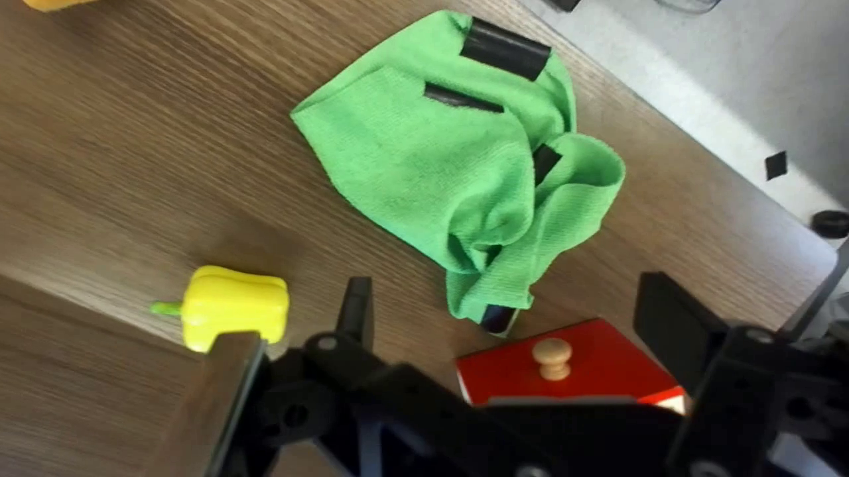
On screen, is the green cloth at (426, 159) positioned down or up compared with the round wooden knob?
Up

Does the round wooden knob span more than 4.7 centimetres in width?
No

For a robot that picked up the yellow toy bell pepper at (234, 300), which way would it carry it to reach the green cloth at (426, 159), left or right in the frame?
Right

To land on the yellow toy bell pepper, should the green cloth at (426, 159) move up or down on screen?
Down

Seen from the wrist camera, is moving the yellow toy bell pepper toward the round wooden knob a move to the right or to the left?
Right

